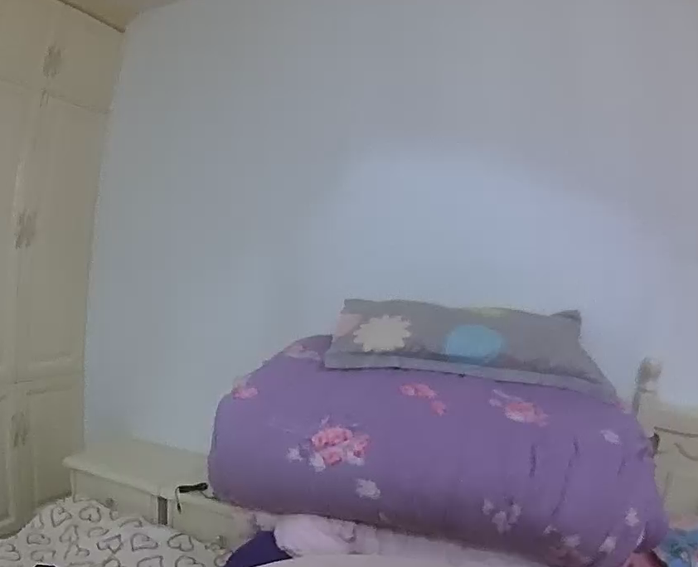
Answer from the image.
**Question:** Say the depth of point (414, 310). Report lengths in m. A rough figure will do.
**Answer:** 1.3 m

**Question:** How far from the camera would you say point (99, 373) is, in m? A rough figure will do.
**Answer:** 2.0 m

**Question:** Depth estimate for point (681, 416), please. Report lengths in m. A rough figure will do.
**Answer:** 1.3 m

**Question:** How far away does point (330, 82) sit from the point where this was shot, in m? A rough figure will do.
**Answer:** 1.8 m

**Question:** Looking at this photo, would you say point (661, 435) is nearer to the camera than point (412, 441)? Yes or no?
**Answer:** No

**Question:** Find the depth of point (278, 246). Report lengths in m. A rough figure will do.
**Answer:** 1.8 m

